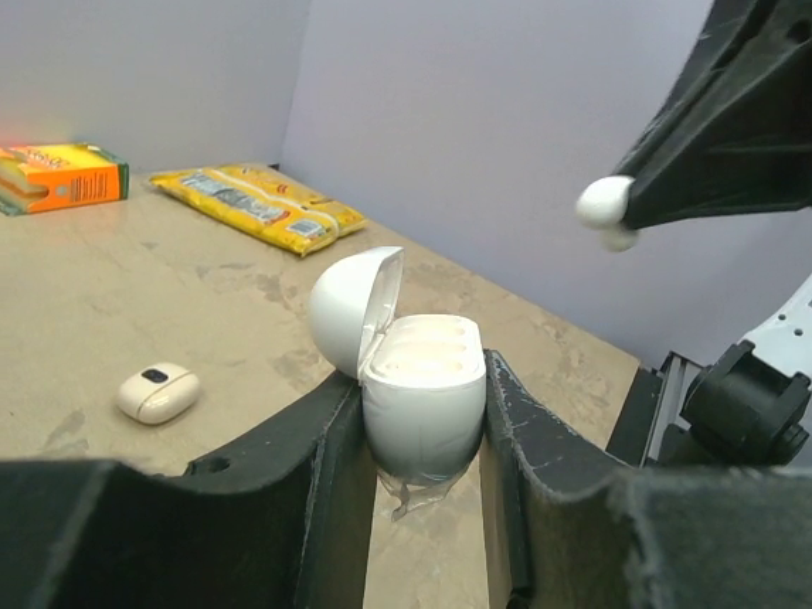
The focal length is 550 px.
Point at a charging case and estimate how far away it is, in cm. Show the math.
Location: (418, 367)
Edge pixels: (355, 256), (465, 468)
Apparent size = sqrt((465 - 355)^2 + (468 - 256)^2) = 239 px
Real size: about 5.0 cm
Distance = focal length * real size / apparent size = 550 * 5.0 / 239 = 11.5 cm
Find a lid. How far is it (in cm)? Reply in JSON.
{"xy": [353, 300], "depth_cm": 10.7}
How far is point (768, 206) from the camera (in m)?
0.20
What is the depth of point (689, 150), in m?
0.18
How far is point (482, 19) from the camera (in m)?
0.77
